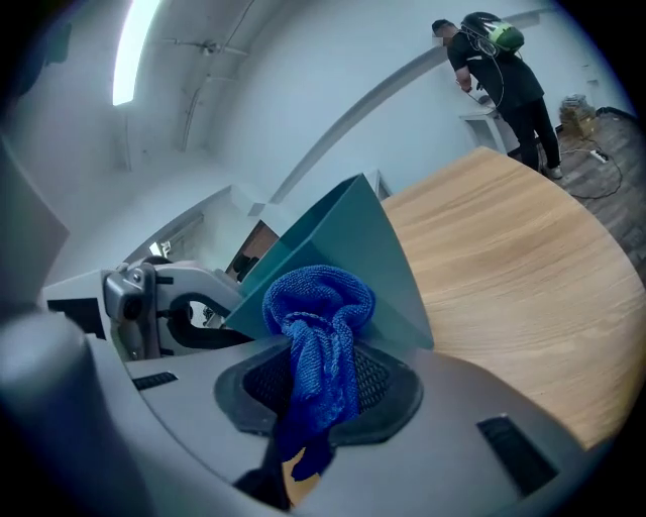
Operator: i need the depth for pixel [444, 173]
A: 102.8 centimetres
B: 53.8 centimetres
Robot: B: 53.8 centimetres
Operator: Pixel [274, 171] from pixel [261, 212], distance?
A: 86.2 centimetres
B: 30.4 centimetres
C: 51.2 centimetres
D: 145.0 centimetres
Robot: A: 86.2 centimetres
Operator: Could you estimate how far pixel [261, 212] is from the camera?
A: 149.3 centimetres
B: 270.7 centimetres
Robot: B: 270.7 centimetres
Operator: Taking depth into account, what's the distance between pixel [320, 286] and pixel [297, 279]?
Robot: 1.6 centimetres
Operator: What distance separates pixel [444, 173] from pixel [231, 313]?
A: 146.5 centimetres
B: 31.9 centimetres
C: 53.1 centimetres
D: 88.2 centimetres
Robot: D: 88.2 centimetres
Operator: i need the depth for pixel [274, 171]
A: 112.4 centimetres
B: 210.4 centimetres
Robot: B: 210.4 centimetres
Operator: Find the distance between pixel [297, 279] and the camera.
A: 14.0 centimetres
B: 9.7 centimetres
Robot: B: 9.7 centimetres
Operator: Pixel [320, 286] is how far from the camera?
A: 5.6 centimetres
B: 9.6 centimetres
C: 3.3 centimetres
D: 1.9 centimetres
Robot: B: 9.6 centimetres
